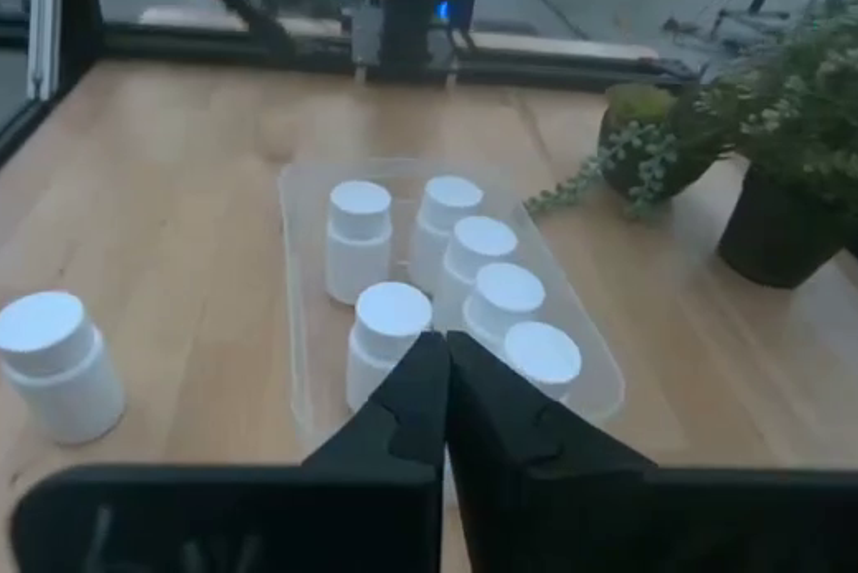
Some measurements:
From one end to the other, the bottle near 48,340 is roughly 7.5 cm.
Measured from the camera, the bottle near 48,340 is 21.9 cm away.
